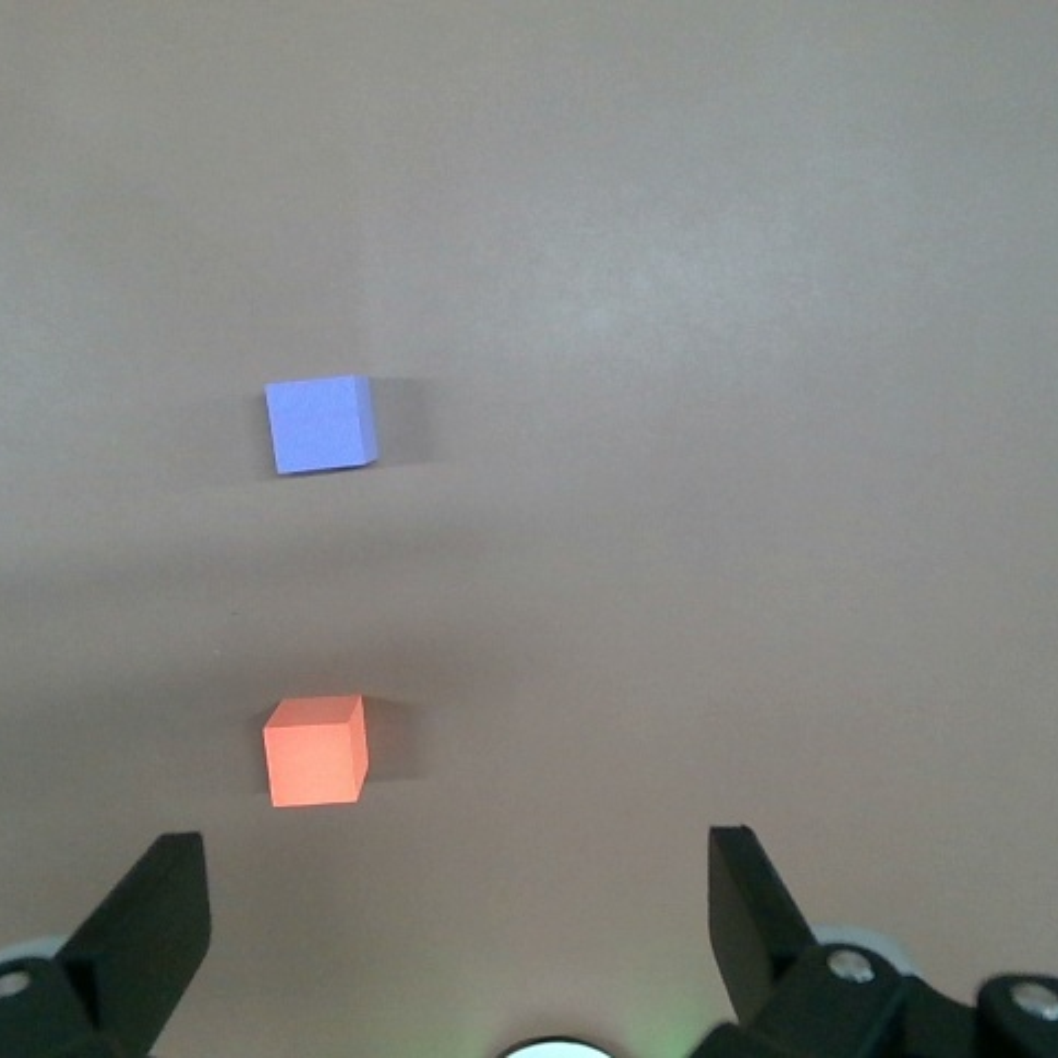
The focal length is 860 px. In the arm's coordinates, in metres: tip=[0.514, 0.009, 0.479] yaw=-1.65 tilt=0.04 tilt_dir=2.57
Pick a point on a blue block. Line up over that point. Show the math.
Blue block: pixel (320, 417)
Spot straight below the gripper: (505, 517)
Error right in the image ~ -0.120 m
Error up in the image ~ 0.076 m
Image right, in the arm's axes = (cos(yaw), sin(yaw)) = (cos(-1.65), sin(-1.65)) = (-0.079, -0.997)
Image up, in the arm's axes = (-sin(yaw), cos(yaw)) = (0.997, -0.079)
Move = error right * image right + error up * image up = -0.120 * (-0.079, -0.997) + 0.076 * (0.997, -0.079) = (0.085, 0.114) m
Target = tip + move = (0.514, 0.009) + (0.085, 0.114) = (0.599, 0.123) m
Distance to move = sqrt(0.085**2 + 0.114**2) = 0.142 m
Lined up before moving (within 0.02 m)? 0.142 >= 0.02, so no
